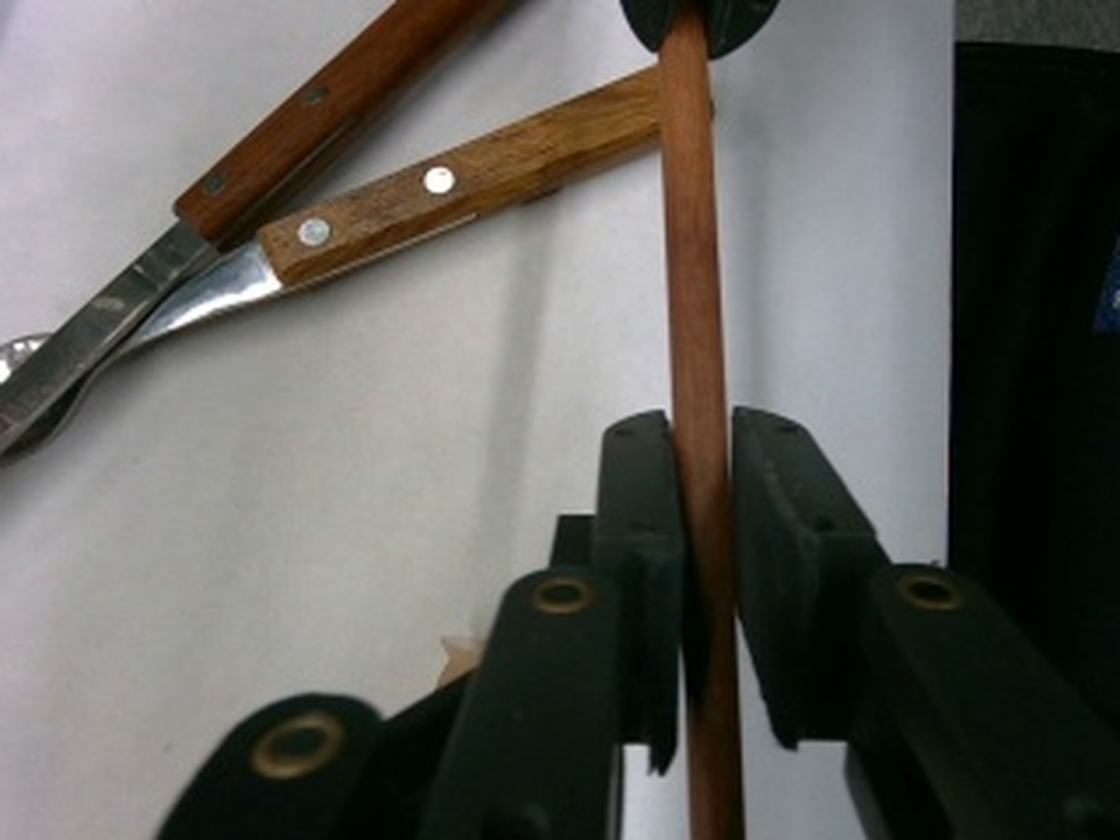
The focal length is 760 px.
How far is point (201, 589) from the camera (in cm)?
14.5
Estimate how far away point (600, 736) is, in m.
0.054
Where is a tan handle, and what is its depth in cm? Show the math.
Position in the image: (579, 138)
Endpoints: (456, 153), (480, 215)
Size in pixels = sqrt((480 - 456)**2 + (215 - 153)**2) = 66 px
Real size ~ 1.3 cm
Distance = focal length * real size / size in pixels = 760 * 1.3 / 66 = 15.0 cm
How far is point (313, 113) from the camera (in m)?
0.155
